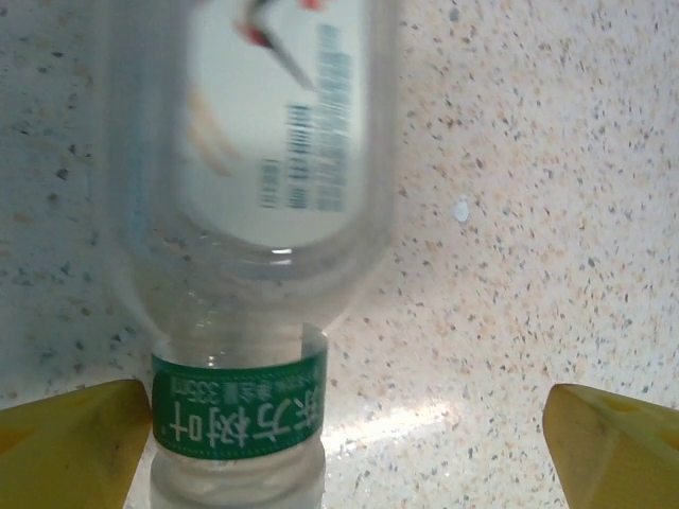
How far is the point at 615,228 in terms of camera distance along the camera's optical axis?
185mm

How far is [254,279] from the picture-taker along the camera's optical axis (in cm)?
11.9

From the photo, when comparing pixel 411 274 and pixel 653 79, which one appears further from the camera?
pixel 653 79

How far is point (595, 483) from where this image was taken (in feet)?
0.249

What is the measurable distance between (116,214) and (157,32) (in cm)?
5.2

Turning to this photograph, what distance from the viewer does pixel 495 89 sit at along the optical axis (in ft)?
0.515

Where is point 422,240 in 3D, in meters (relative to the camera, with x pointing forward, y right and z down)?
(0.148, 0.030, -0.005)

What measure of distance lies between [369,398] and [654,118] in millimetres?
183

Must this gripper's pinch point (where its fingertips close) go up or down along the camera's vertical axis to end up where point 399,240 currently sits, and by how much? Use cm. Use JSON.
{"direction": "up", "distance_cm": 3.9}

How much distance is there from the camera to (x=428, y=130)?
0.482 ft

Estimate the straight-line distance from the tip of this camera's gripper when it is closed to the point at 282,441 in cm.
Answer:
1.7

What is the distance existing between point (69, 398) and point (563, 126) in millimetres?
190

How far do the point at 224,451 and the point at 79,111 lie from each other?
94mm

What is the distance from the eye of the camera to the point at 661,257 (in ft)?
0.646

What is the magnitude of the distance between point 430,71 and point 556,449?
0.402 ft

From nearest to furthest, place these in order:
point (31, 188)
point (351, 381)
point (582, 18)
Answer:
point (31, 188)
point (351, 381)
point (582, 18)

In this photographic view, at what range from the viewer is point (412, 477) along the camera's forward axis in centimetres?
15.1

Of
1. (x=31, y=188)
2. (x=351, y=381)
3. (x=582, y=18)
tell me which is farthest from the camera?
(x=582, y=18)

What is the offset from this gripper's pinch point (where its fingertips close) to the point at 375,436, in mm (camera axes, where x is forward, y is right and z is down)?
(52, 11, 30)

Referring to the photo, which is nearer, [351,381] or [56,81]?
[56,81]

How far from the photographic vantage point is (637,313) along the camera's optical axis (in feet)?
0.630

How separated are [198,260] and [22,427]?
5.3cm

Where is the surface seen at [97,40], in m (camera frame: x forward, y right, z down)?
(0.109, -0.065, -0.057)

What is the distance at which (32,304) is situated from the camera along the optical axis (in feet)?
0.349

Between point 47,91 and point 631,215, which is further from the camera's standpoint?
point 631,215

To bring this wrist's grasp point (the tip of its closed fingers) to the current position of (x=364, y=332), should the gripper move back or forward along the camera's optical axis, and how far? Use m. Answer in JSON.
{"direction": "forward", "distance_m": 0.048}

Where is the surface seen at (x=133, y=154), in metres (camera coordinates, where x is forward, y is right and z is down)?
(0.113, -0.057, -0.028)
